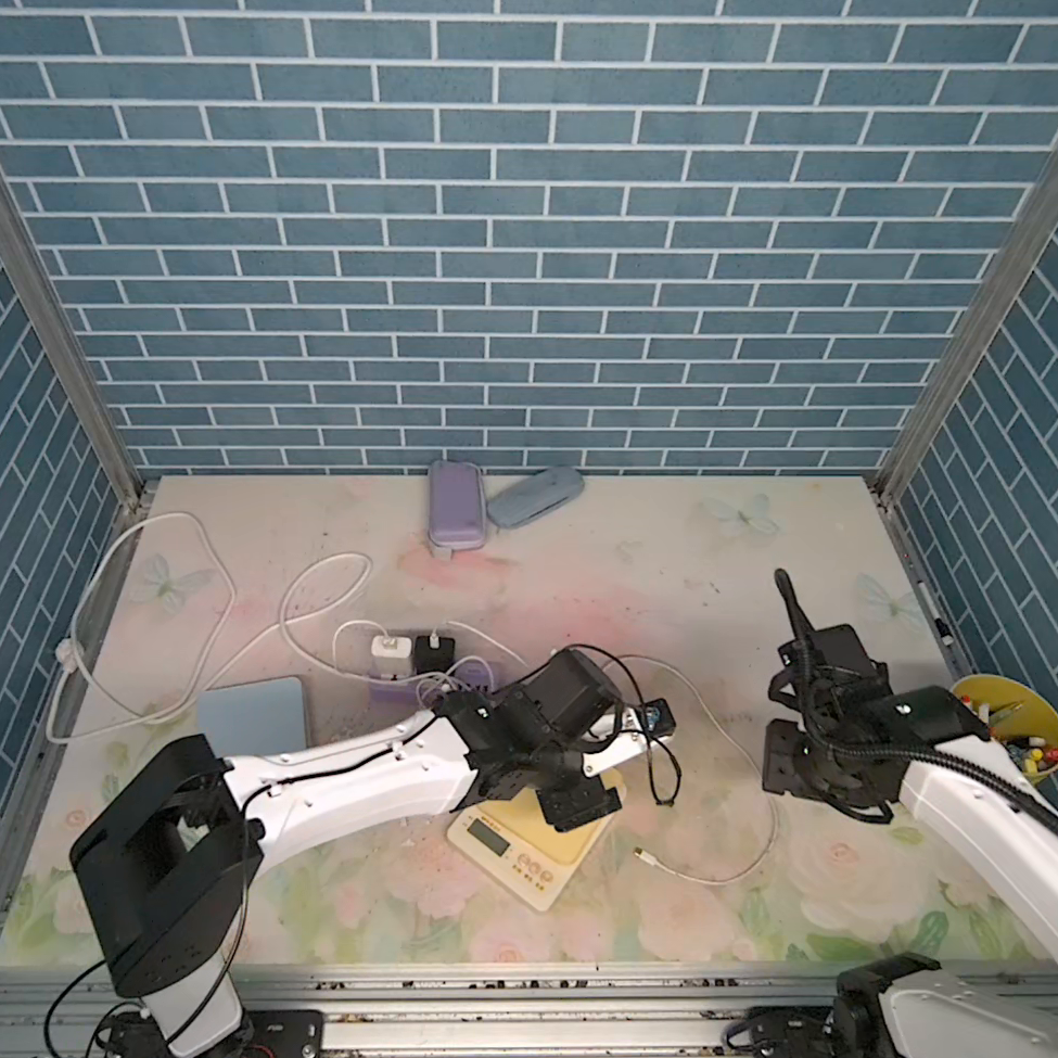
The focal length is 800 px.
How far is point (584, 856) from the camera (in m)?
0.858
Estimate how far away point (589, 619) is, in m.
1.086
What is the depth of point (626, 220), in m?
0.947
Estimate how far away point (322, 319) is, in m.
1.048
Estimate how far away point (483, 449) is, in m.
1.225
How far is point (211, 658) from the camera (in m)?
1.033
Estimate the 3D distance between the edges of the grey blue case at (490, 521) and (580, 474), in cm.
16.4
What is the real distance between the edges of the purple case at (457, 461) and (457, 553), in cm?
16.7
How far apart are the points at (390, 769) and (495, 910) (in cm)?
38.7
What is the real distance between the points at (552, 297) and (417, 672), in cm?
50.3
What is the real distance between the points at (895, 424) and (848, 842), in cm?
63.7
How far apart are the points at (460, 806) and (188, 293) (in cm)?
75.8
